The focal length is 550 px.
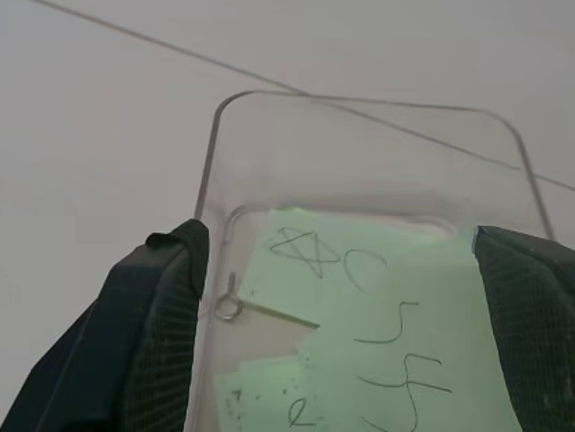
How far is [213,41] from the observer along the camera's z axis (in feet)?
0.978

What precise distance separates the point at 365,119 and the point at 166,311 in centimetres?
20.1

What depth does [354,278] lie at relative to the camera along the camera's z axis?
0.188m

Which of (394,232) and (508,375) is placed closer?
(508,375)

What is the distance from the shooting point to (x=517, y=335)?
8.4cm

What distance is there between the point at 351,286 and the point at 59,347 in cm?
12.8

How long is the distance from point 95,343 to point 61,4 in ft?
1.015

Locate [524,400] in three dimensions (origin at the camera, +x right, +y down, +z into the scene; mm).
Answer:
(35, 27, 80)

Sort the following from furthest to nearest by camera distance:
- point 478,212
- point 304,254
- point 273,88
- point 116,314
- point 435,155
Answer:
1. point 273,88
2. point 435,155
3. point 478,212
4. point 304,254
5. point 116,314

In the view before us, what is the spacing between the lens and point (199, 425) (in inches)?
6.08

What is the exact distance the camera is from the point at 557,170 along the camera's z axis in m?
0.243

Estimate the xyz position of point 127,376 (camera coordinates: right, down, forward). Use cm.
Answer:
(-1.8, 1.8, 6.2)

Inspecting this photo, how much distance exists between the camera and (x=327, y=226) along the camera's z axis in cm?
20.6

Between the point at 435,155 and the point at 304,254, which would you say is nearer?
the point at 304,254

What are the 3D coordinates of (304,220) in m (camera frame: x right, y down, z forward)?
(0.006, 0.002, 0.207)

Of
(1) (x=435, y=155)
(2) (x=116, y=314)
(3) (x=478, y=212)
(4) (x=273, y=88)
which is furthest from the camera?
(4) (x=273, y=88)

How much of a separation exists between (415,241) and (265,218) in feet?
0.188

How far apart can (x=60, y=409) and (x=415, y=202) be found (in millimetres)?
186

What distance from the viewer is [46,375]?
0.065 m

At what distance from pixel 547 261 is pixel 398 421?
0.084 m

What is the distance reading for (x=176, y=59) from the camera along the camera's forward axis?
285mm

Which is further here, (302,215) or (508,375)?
(302,215)

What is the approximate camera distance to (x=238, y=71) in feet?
0.914
